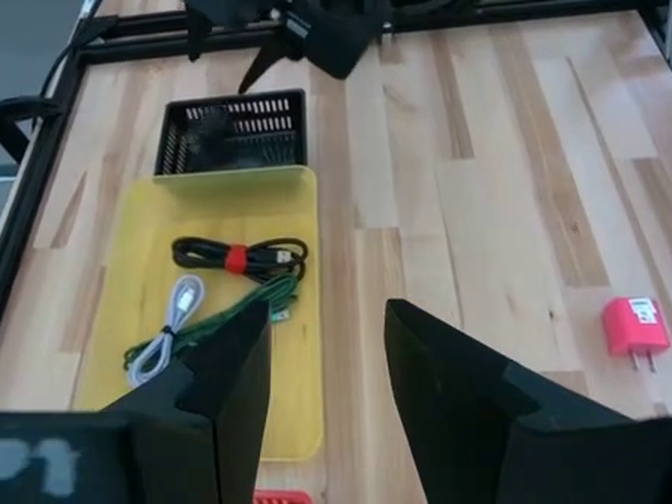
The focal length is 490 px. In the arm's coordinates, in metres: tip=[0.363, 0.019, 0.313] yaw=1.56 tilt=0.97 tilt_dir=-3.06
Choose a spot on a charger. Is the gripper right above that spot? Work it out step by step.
Charger: at (636, 331)
Spot straight below the gripper: below the picture
Gap right in the picture ≈ 0.224 m
Gap up in the picture ≈ 0.109 m
Picture right, in the arm's axes = (cos(yaw), sin(yaw)) = (cos(1.56), sin(1.56)) = (0.011, 1.000)
Picture up, in the arm's axes = (-sin(yaw), cos(yaw)) = (-1.000, 0.011)
Move = gap right × picture right + gap up × picture up = 0.224 × (0.011, 1.000) + 0.109 × (-1.000, 0.011) = (-0.107, 0.225) m
New position = tip + move = (0.363, 0.019) + (-0.107, 0.225) = (0.256, 0.244) m
Length of the move = √((-0.107)² + 0.225²) = 0.249 m
Lined up (within 0.02 m)? 0.249 ≥ 0.02, so no
